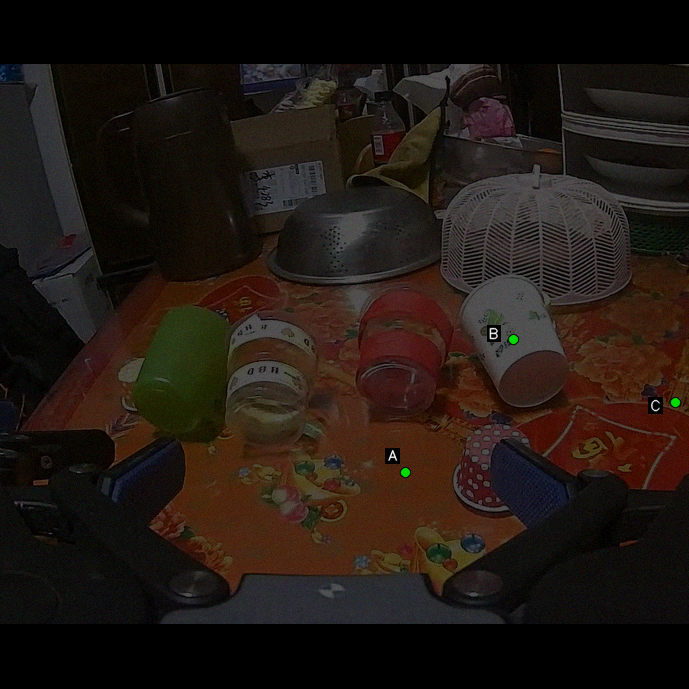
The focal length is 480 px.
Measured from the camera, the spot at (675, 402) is 290 mm away.
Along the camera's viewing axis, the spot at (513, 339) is 299 mm out.
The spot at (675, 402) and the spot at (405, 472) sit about 206 mm from each other.
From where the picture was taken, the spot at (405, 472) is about 288 mm away.
